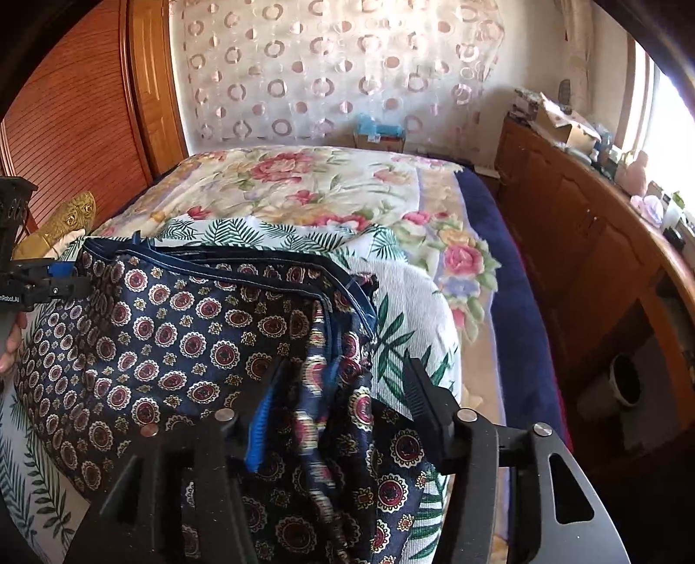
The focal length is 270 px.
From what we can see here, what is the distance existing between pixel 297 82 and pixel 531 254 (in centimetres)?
178.5

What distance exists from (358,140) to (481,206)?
992mm

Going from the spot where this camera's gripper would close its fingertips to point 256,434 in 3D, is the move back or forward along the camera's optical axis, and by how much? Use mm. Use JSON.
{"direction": "back", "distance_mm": 59}

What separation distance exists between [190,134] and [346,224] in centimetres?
194.0

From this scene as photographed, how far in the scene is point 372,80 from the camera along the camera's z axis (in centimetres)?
130.6

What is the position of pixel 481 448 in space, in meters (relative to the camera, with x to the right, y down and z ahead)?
(0.036, 0.041, 0.058)

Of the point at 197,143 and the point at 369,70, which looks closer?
the point at 369,70

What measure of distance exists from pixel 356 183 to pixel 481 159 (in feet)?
4.351

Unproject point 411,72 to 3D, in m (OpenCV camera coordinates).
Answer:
(0.400, -1.417, 1.220)

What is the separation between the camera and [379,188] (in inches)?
32.51

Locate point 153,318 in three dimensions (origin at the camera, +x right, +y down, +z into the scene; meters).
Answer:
(-0.131, 0.014, 0.148)

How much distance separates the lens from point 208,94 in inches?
53.75

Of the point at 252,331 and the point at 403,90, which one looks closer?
the point at 252,331

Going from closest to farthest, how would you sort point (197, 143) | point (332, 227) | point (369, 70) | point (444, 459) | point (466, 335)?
point (444, 459)
point (466, 335)
point (332, 227)
point (369, 70)
point (197, 143)

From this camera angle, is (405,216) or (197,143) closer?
(405,216)

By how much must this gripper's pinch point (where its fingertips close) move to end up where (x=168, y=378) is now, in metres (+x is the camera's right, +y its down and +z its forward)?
(-0.109, 0.012, 0.002)

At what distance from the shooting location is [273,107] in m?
1.478

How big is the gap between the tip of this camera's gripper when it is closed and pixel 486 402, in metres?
0.367

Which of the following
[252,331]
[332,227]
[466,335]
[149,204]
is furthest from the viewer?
[149,204]

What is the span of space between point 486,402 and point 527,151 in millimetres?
1507

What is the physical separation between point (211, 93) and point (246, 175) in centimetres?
127.5

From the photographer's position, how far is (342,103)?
1.446 m

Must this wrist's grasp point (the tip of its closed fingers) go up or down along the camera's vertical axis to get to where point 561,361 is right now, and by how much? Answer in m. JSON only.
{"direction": "down", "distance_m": 0.254}

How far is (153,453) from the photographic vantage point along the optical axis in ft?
0.168

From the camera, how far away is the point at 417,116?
4.726 ft

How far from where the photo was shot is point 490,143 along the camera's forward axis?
1.473 m

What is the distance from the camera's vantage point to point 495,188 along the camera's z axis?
1.561 metres
